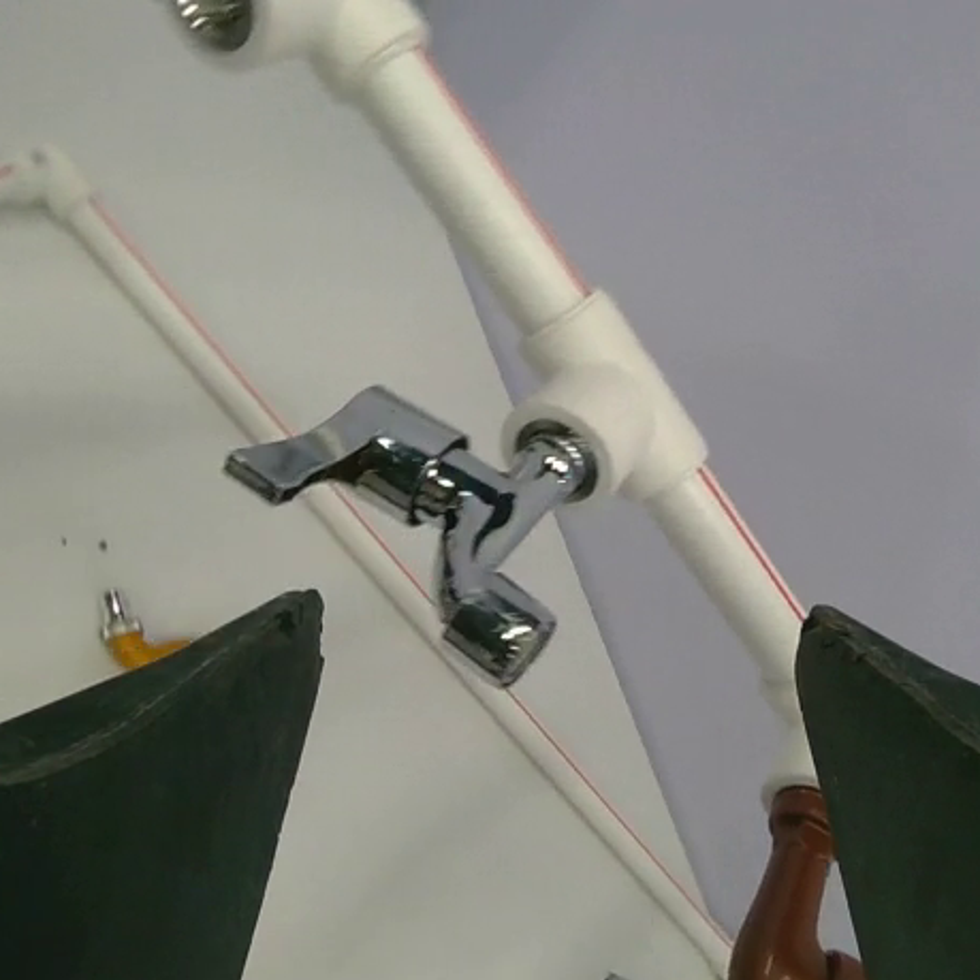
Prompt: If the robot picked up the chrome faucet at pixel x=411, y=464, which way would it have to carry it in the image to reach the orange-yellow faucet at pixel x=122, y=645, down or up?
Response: Down

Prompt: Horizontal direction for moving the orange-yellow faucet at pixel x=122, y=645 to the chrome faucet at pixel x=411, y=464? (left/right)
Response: Right

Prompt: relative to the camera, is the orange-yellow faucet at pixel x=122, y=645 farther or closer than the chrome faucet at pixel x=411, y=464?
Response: Farther

